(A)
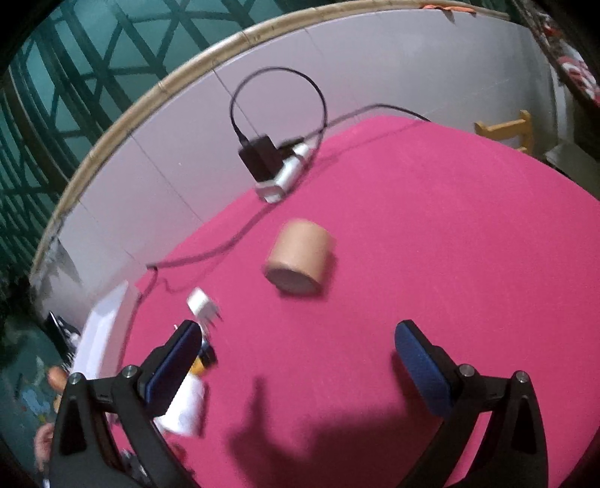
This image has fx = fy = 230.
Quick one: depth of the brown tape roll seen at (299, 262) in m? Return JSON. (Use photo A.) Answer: {"value_m": 0.178}
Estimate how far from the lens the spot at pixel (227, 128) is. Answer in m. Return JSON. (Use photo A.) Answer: {"value_m": 0.370}
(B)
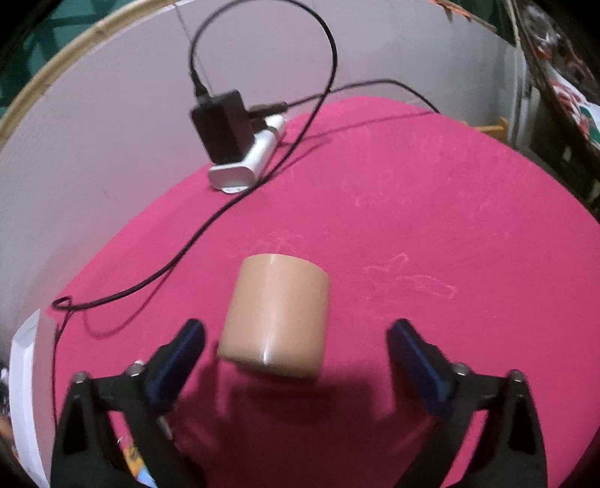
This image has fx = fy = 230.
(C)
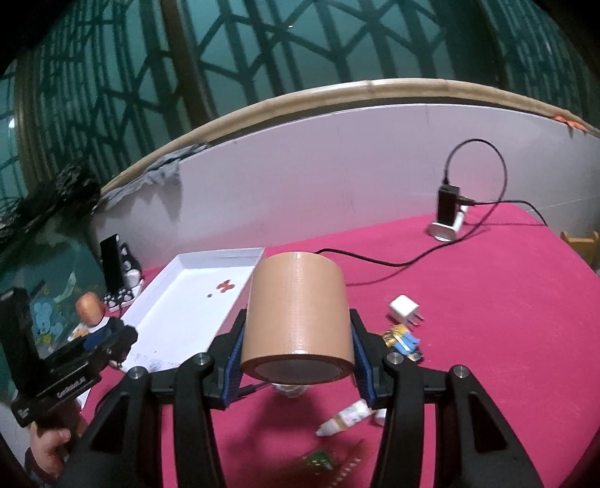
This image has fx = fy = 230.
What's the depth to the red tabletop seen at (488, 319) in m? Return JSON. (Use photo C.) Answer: {"value_m": 0.216}
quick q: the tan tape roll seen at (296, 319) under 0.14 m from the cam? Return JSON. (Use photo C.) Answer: {"value": true}
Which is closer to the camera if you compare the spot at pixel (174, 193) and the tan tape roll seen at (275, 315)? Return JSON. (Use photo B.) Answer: {"value": "tan tape roll seen at (275, 315)"}
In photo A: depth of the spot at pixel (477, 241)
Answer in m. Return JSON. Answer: {"value_m": 0.147}
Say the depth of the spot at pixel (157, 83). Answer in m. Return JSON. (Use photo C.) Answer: {"value_m": 0.483}
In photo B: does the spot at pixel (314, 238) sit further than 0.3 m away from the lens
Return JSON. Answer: {"value": false}
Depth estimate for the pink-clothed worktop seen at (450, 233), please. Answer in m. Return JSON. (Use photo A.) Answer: {"value_m": 0.167}
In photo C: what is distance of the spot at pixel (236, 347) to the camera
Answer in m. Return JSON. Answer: {"value_m": 0.083}
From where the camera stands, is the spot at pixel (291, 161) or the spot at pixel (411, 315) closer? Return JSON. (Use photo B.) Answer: {"value": "spot at pixel (411, 315)"}
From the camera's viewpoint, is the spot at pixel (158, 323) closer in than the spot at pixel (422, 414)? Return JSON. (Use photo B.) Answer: {"value": false}
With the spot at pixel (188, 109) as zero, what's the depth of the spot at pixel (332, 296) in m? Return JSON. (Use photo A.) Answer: {"value_m": -0.133}
